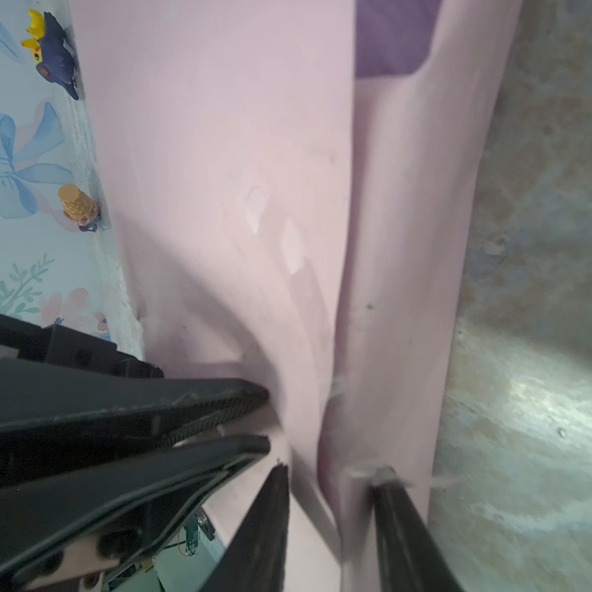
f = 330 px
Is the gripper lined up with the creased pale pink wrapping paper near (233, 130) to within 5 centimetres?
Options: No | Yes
No
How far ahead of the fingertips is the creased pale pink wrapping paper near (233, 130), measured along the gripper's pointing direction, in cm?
1.3 centimetres
